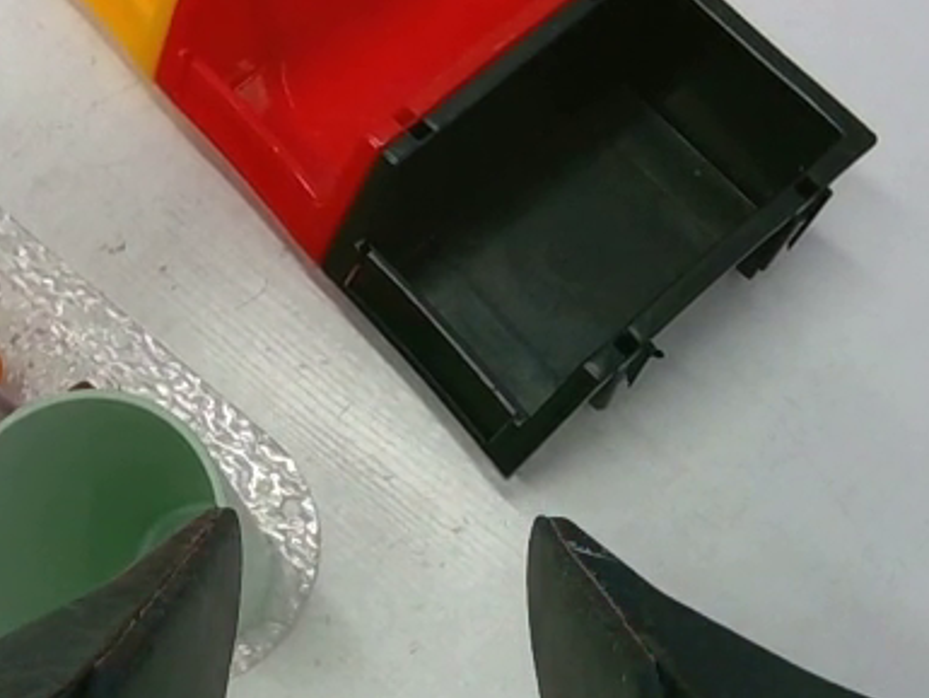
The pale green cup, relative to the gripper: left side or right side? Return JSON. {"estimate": "left"}
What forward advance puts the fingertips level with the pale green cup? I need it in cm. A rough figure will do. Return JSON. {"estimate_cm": 11}
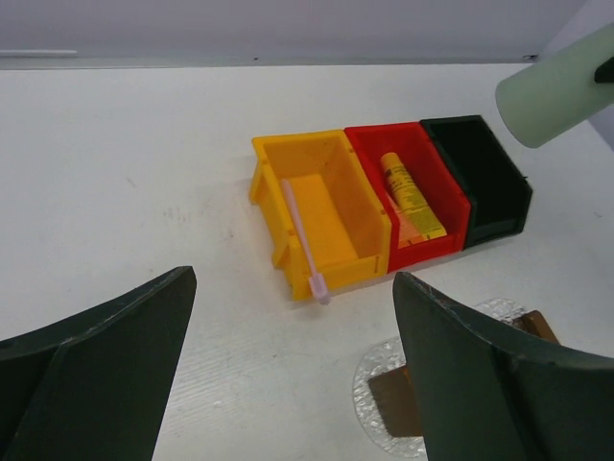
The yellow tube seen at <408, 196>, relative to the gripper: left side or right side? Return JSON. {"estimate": "right"}
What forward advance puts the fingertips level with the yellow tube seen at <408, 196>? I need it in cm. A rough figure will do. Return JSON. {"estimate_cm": 27}
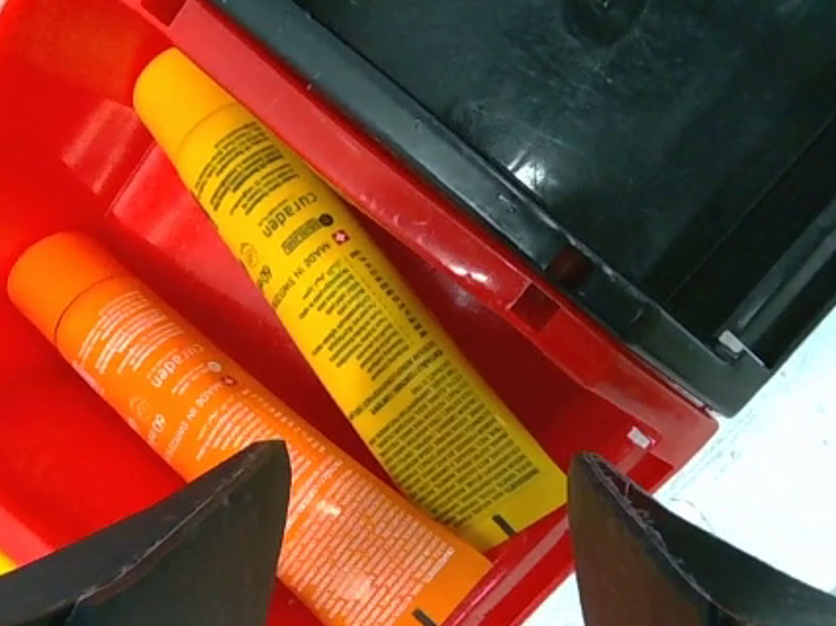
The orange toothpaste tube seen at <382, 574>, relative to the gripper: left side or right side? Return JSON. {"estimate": "left"}
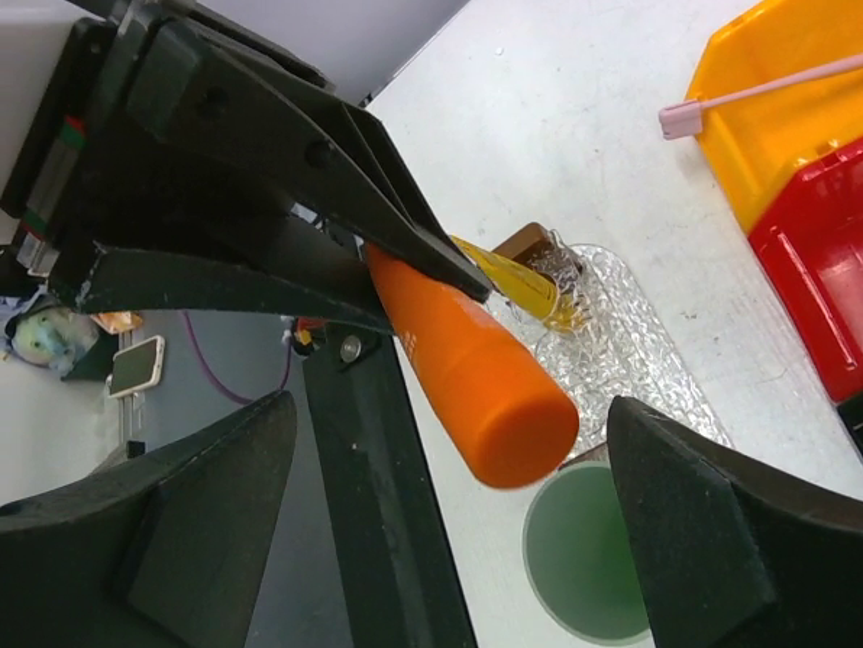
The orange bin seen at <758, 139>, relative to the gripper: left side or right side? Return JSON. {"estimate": "right"}
